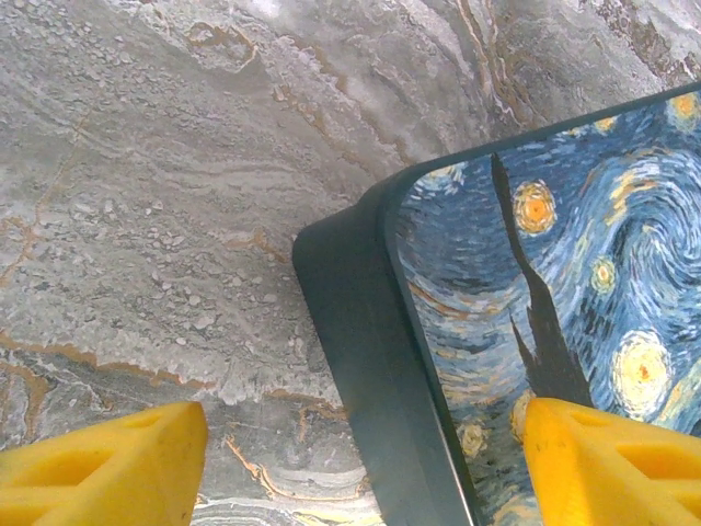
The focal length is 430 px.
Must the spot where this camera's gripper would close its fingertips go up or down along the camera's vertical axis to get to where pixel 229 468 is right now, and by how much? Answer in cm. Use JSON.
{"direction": "down", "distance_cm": 3.2}

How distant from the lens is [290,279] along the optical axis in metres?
0.151

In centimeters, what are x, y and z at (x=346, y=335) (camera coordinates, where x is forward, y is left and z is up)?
(12.7, 0.3, -2.1)

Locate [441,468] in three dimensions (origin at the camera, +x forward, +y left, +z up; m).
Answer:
(0.094, -0.019, -0.045)

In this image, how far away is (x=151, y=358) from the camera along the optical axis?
132 mm

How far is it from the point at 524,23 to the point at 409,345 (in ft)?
0.612

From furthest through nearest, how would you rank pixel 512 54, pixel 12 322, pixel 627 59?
pixel 627 59 > pixel 512 54 > pixel 12 322

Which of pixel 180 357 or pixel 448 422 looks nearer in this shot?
pixel 448 422

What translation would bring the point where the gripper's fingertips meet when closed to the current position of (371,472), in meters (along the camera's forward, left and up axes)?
(0.058, -0.004, -0.039)

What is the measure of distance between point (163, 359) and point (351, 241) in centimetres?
7.6

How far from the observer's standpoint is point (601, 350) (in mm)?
107

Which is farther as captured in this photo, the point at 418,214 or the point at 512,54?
the point at 512,54

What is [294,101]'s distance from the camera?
0.509 feet

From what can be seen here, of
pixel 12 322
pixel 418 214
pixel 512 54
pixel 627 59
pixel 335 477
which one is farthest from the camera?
pixel 627 59

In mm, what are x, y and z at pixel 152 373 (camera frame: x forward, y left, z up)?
(132, 63, -34)

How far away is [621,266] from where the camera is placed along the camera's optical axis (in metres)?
0.111

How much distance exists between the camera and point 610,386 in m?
0.108

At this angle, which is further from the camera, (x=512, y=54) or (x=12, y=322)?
(x=512, y=54)

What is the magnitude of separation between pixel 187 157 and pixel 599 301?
129 mm

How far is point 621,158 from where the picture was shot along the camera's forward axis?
112 mm

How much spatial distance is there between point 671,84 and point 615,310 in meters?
0.216

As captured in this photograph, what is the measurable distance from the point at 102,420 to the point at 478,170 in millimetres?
126

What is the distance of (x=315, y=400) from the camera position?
0.152 m

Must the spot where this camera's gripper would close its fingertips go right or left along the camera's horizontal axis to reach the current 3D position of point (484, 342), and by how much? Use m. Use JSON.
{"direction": "right", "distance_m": 0.027}

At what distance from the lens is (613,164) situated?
4.37 inches

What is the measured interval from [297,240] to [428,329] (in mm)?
72

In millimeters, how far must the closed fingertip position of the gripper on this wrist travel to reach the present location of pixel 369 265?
35
